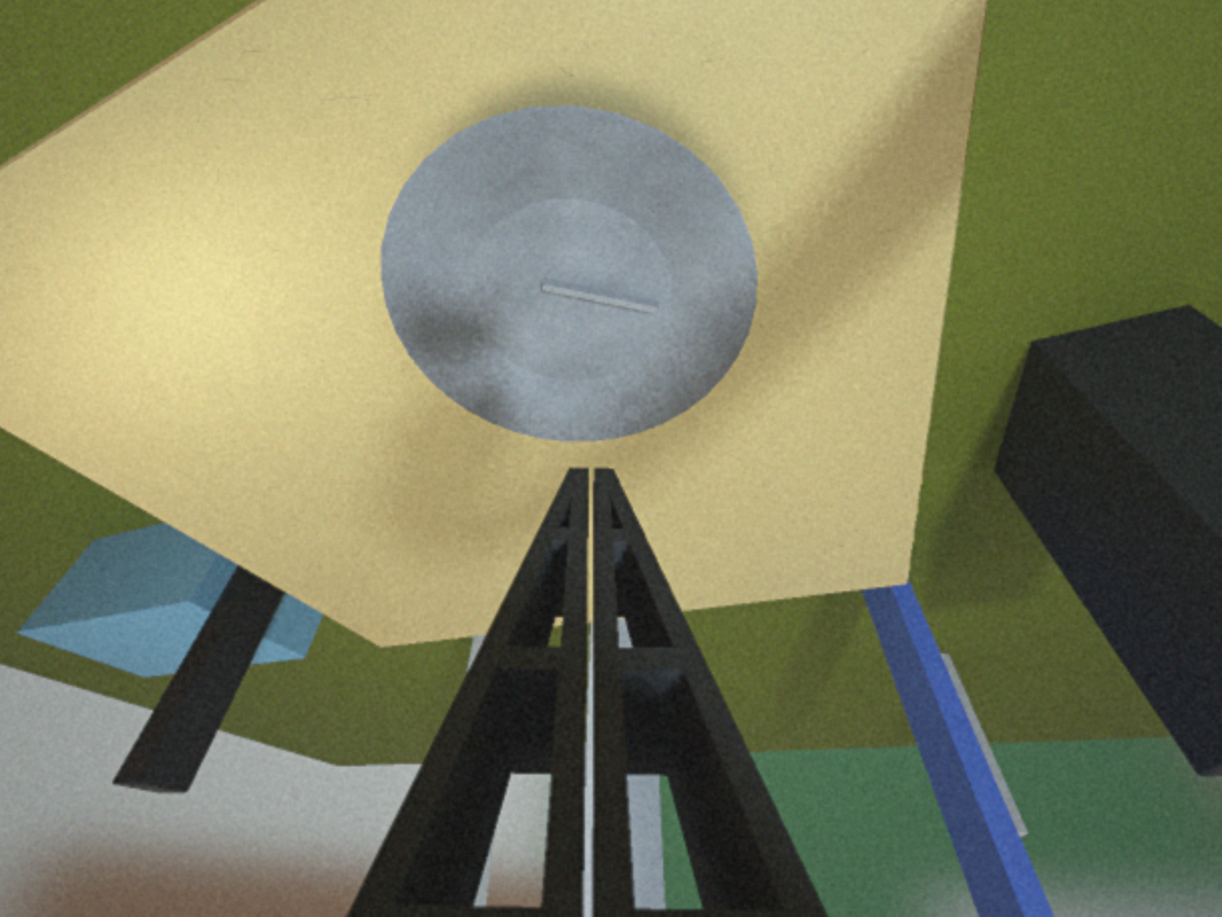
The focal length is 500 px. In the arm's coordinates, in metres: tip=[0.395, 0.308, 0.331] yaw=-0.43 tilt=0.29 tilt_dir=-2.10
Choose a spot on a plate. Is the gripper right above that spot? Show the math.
Plate: at (579, 232)
Spot straight below the gripper: (606, 148)
Error right in the image ≈ -0.016 m
Error up in the image ≈ -0.054 m
Image right, in the arm's axes = (cos(yaw), sin(yaw)) = (cos(-0.43), sin(-0.43)) = (0.909, -0.417)
Image up, in the arm's axes = (-sin(yaw), cos(yaw)) = (0.417, 0.909)
Move = error right × image right + error up × image up = -0.016 × (0.909, -0.417) + (-0.054) × (0.417, 0.909) = (-0.037, -0.042) m
New position = tip + move = (0.395, 0.308) + (-0.037, -0.042) = (0.358, 0.266) m
Length of the move = √((-0.037)² + (-0.042)²) = 0.056 m
Lined up (within 0.02 m)? 0.056 ≥ 0.02, so no
